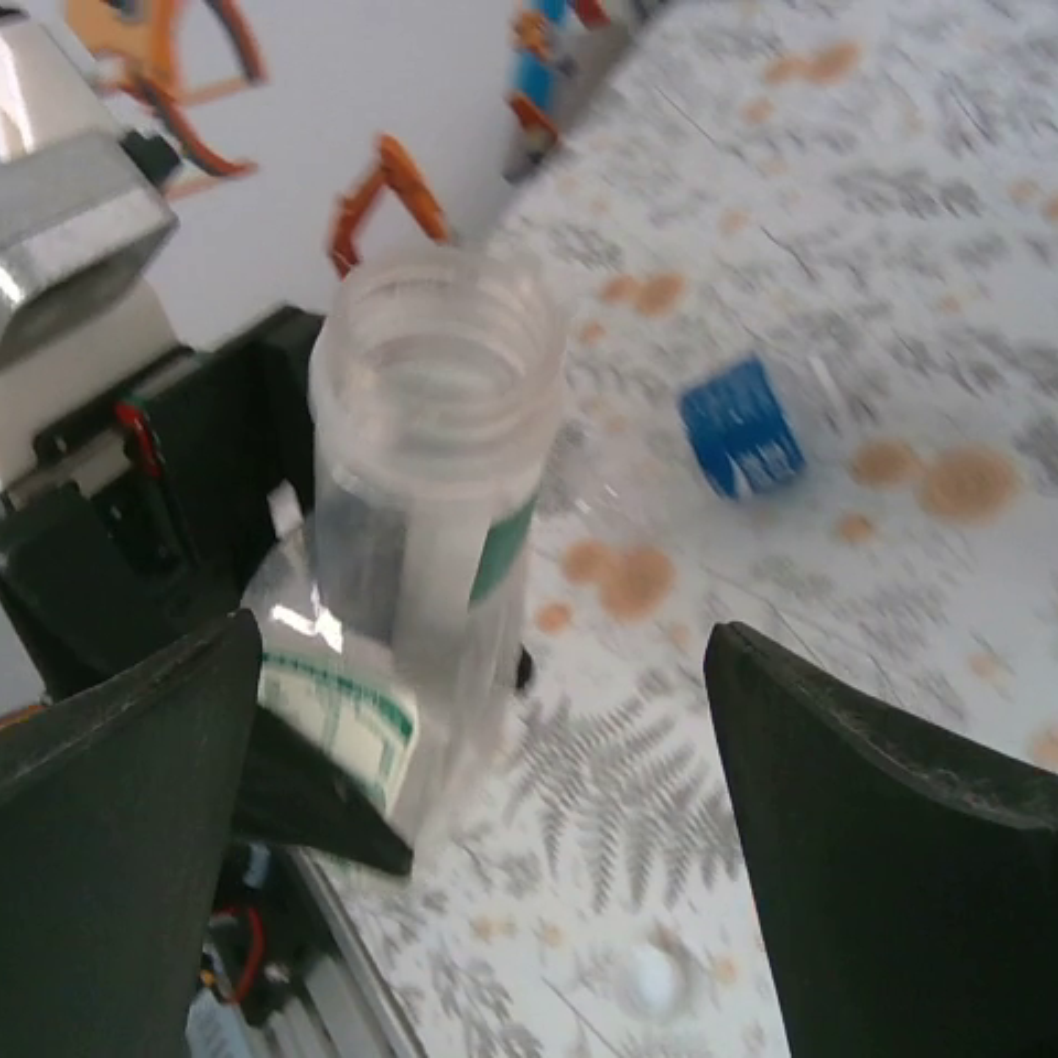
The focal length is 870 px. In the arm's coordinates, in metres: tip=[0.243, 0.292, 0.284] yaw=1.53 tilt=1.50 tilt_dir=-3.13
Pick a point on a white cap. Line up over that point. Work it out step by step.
White cap: at (653, 979)
Spot straight below the gripper: (915, 911)
Error right in the image ≈ -0.115 m
Error up in the image ≈ -0.015 m
Image right, in the arm's axes = (cos(yaw), sin(yaw)) = (cos(1.53), sin(1.53)) = (0.041, 0.999)
Image up, in the arm's axes = (-sin(yaw), cos(yaw)) = (-0.999, 0.041)
Move = error right × image right + error up × image up = -0.115 × (0.041, 0.999) + (-0.015) × (-0.999, 0.041) = (0.010, -0.116) m
New position = tip + move = (0.243, 0.292) + (0.010, -0.116) = (0.253, 0.176) m
Length of the move = √(0.010² + (-0.116)²) = 0.116 m
Lined up before the move (within 0.02 m)? 0.116 ≥ 0.02, so no
